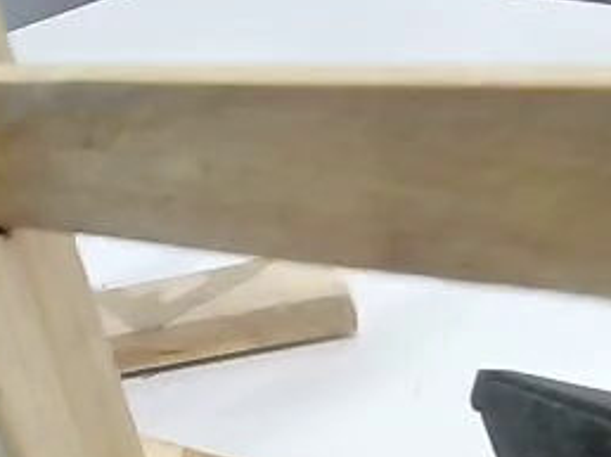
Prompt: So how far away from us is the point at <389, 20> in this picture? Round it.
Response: 56cm

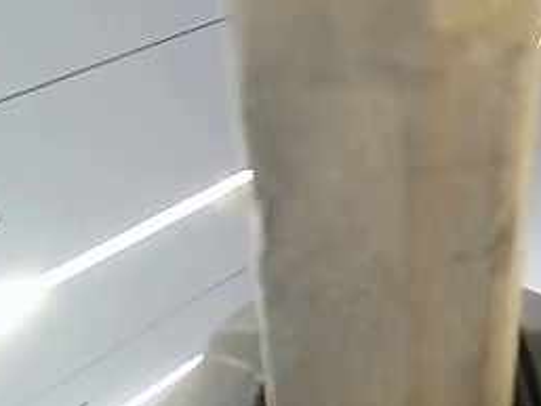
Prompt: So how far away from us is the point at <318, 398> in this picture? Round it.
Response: 6cm

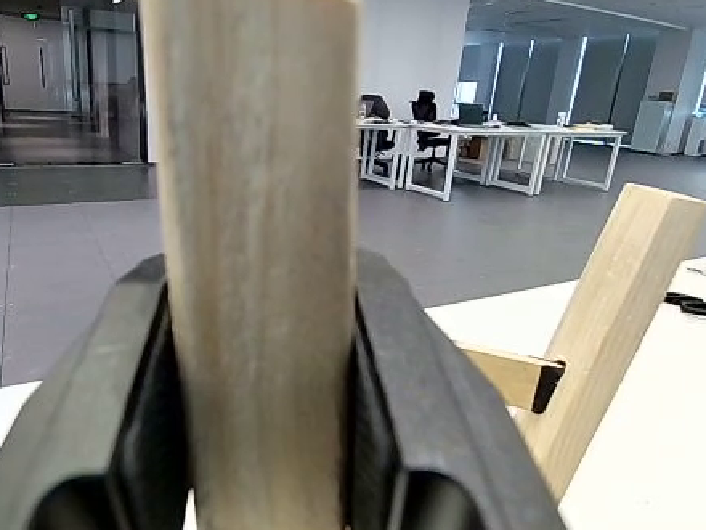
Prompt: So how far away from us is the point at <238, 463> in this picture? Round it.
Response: 7cm

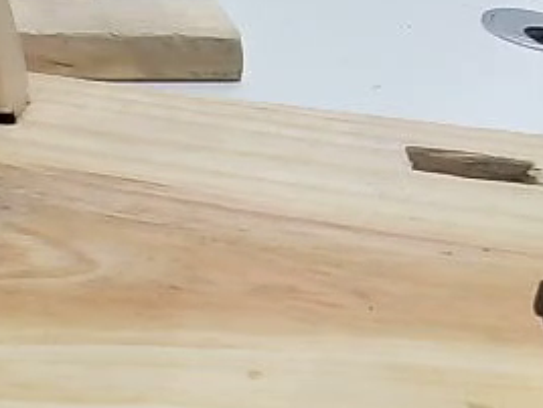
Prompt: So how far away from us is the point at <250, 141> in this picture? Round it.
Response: 18cm

